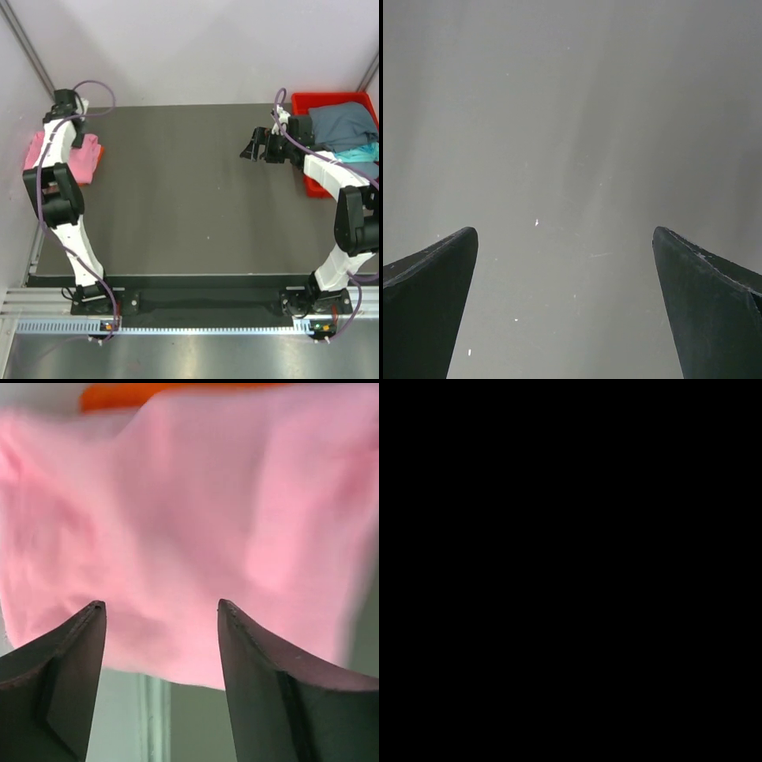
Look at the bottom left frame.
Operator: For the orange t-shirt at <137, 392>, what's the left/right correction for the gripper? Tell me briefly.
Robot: Looks like 0.016 m left.
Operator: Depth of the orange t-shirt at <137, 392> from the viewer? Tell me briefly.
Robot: Maybe 0.228 m.
